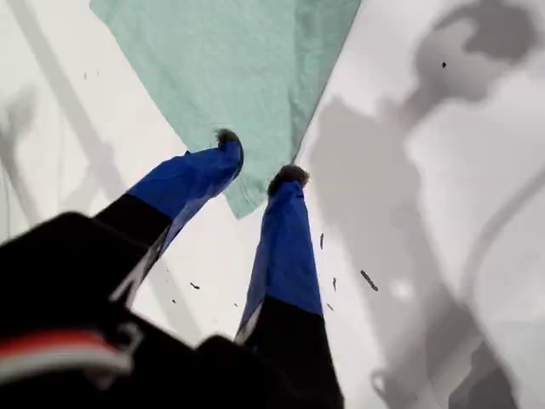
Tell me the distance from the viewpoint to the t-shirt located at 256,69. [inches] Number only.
12.4
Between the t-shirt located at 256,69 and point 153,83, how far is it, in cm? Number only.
11.3
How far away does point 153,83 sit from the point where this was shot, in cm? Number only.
37.6
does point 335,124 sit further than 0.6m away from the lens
Nope
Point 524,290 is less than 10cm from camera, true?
Nope
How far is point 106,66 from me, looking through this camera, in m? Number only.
0.408
